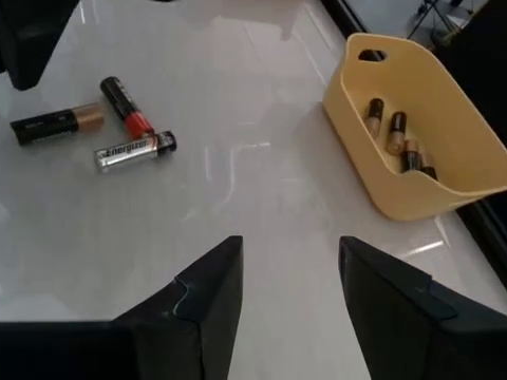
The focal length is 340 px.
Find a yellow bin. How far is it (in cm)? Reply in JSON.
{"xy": [408, 79], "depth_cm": 31.6}
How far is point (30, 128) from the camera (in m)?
0.19
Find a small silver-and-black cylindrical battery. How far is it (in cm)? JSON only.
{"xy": [377, 101], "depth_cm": 31.5}
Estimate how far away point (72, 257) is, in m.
0.17
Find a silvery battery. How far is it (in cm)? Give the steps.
Location: (143, 149)
Edges: (96, 162), (175, 140)
Span in the image = sqrt((175 - 96)^2 + (162 - 140)^2) = 82 px
Actual span ≈ 4.9 cm
Depth = focal length * actual span / span in the image = 340 * 4.9 / 82 = 20.3 cm
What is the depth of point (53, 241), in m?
0.17
